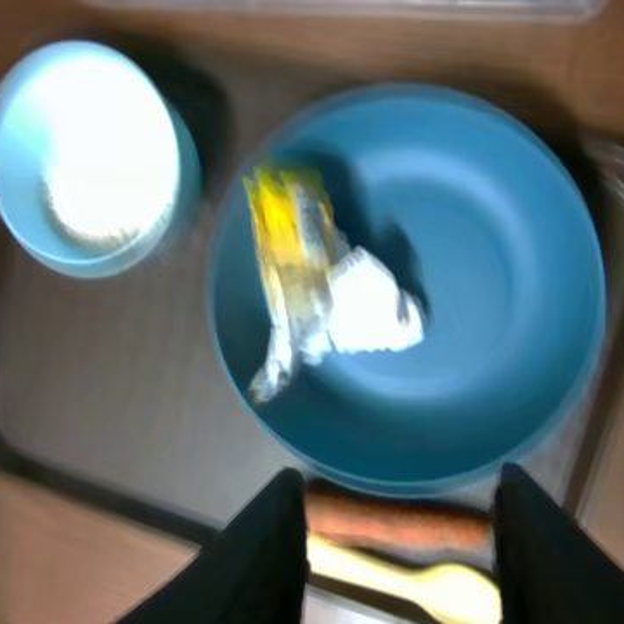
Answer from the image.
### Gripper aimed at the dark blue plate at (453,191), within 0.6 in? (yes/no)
No

